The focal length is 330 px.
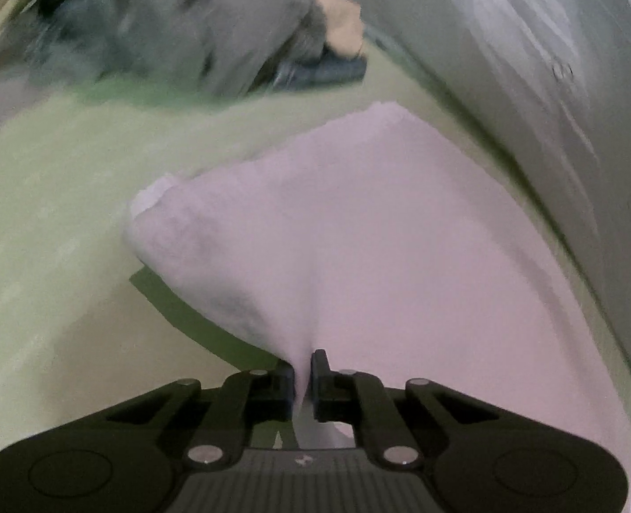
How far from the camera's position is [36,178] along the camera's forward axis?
0.594 ft

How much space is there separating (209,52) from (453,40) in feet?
1.10

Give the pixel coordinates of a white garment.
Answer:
(348, 223)

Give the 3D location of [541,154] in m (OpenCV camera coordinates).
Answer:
(0.300, -0.139, 0.349)

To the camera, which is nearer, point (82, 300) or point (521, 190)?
point (82, 300)

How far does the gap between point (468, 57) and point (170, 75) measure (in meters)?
0.37

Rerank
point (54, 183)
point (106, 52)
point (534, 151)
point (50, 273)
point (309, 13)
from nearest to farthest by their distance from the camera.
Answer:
point (50, 273) < point (54, 183) < point (106, 52) < point (309, 13) < point (534, 151)

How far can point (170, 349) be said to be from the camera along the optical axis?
0.17m

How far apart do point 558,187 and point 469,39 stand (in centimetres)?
22.9

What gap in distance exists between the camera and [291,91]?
0.31 meters

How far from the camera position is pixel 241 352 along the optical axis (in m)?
0.18

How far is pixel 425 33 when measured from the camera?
0.38m

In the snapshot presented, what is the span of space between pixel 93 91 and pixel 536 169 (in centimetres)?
52.9

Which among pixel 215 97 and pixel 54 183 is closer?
pixel 54 183

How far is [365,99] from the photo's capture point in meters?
0.35

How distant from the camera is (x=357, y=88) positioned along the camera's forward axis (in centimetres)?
36.0

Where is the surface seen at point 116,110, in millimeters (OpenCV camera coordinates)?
(-174, -133, 234)

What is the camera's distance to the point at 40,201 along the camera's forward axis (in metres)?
0.17
